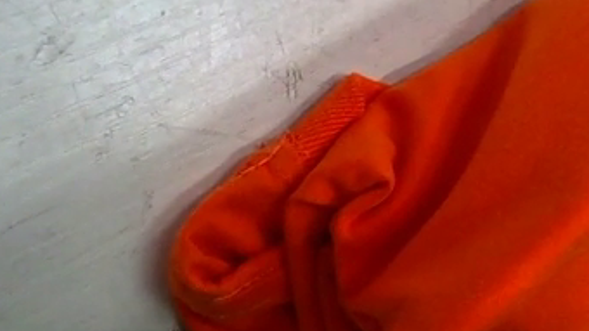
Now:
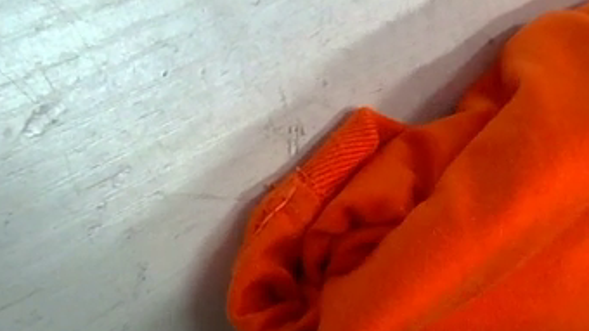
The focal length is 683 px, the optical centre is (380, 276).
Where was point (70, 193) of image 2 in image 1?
[78, 119]
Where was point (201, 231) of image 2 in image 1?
[204, 165]
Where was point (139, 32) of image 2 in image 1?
out of view
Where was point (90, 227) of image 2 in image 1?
[98, 153]
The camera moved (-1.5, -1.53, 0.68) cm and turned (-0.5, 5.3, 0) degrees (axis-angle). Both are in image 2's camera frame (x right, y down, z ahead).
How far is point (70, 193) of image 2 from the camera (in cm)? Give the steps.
Match in image 1: (78, 119)
Lens distortion: small
Corrected for the turn = (78, 119) rotated by (0.5, -5.3, 0) degrees = (-2, 105)
Shift in y = 105 - 193 = -88 px
Pixels from centre = 105 - 276 = -171 px
Depth = (focal length * move down - pixels from centre * move ahead) / shift = (683 * (-1.53) - (-171) * 0.68) / (-88) = (-1044.99 - (-116.28)) / (-88) = -928.71 / (-88) = 10.6 cm
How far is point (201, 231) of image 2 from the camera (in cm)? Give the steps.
Match in image 1: (204, 165)
Lens distortion: small
Corrected for the turn = (204, 165) rotated by (0.5, -5.3, 0) degrees = (134, 156)
Shift in y = 156 - 231 = -75 px
Pixels from centre = 156 - 276 = -120 px
Depth = (focal length * move down - pixels from centre * move ahead) / shift = (683 * (-1.53) - (-120) * 0.68) / (-75) = (-1044.99 - (-81.6)) / (-75) = -963.39 / (-75) = 12.8 cm
